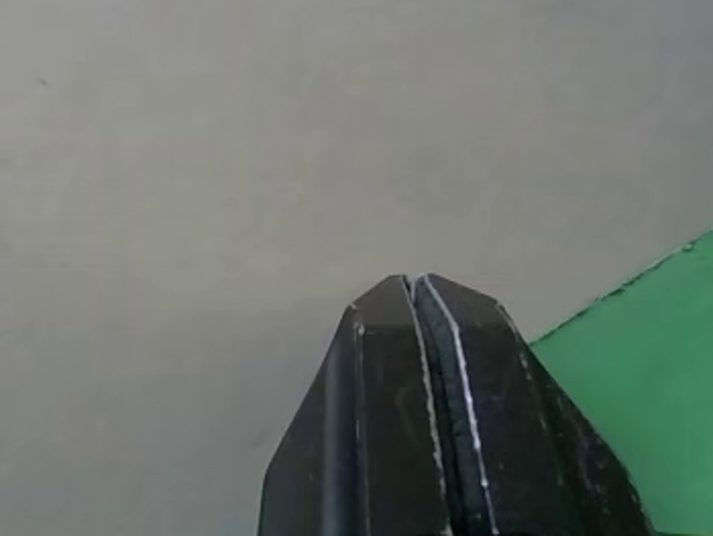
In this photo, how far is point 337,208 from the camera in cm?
11.4

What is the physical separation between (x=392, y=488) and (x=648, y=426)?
0.045 m

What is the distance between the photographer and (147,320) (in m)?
0.104

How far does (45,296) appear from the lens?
0.105 metres

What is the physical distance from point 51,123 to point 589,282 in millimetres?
81

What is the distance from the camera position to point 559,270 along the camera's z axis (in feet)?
0.356

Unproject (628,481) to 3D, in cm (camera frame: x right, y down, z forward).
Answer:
(2.2, 1.7, 6.4)

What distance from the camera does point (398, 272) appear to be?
4.29 inches

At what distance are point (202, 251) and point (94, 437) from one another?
2.8 cm

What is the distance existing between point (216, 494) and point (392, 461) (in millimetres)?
36

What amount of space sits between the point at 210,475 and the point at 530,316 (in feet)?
0.147

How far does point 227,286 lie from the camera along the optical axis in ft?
0.350

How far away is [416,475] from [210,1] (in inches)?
3.88

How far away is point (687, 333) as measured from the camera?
0.100 m

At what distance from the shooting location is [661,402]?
0.311 ft

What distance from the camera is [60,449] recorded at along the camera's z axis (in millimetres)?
94

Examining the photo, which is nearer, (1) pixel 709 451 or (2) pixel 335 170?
(1) pixel 709 451

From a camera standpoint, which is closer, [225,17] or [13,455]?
[13,455]

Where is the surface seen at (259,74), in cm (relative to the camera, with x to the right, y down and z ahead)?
(-1.5, -3.0, 12.6)

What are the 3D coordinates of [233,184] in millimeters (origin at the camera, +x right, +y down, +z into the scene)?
(-18, -12, 115)
